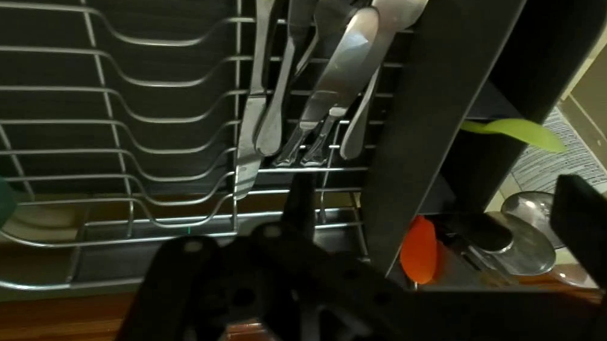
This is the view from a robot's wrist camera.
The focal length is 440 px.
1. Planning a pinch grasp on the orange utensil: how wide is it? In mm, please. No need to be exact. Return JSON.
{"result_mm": 26}
